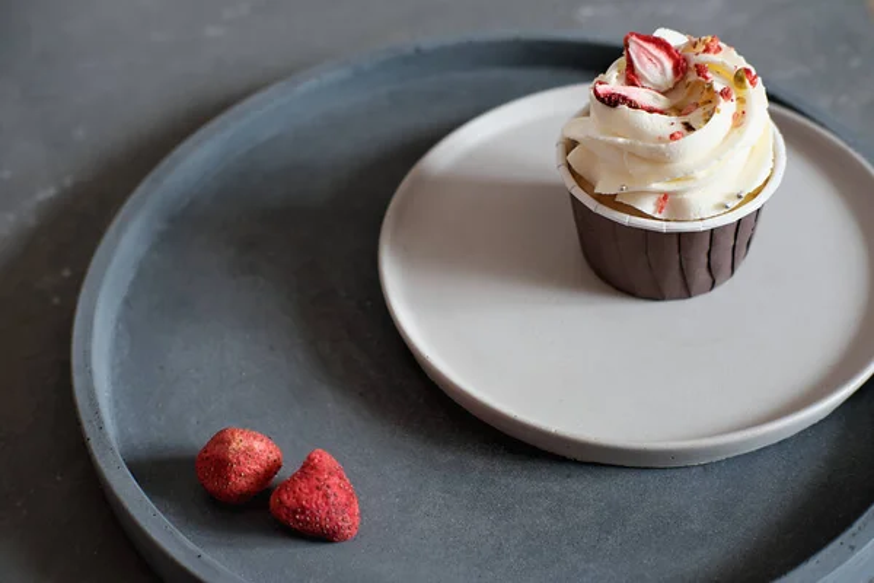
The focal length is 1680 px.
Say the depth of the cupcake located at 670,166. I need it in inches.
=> That's 18.9 in.
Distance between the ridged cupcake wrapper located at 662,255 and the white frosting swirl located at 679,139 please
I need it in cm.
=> 4.1 cm or so.
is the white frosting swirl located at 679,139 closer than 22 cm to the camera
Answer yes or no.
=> No
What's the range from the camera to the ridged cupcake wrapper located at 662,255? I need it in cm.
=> Its depth is about 50.0 cm.
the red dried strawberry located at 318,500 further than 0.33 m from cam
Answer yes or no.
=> Yes
